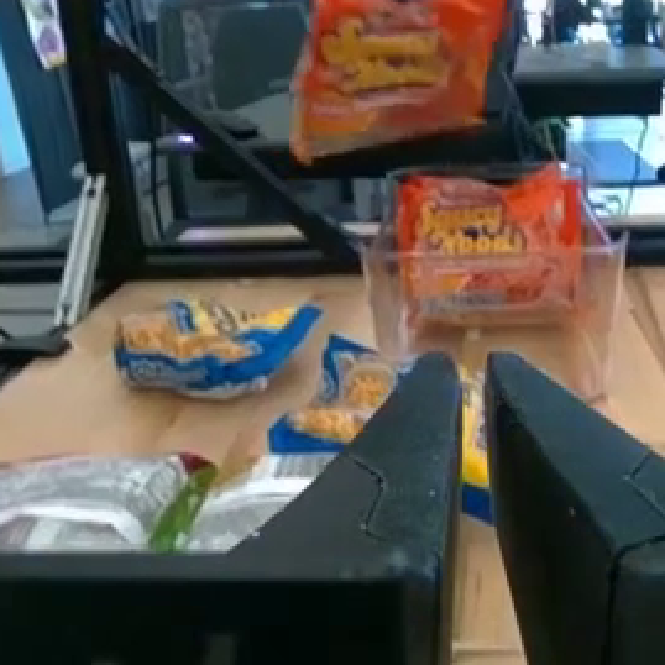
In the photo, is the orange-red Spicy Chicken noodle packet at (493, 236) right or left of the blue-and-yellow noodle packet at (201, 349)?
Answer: right
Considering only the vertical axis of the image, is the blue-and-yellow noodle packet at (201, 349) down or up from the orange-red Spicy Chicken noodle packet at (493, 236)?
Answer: down
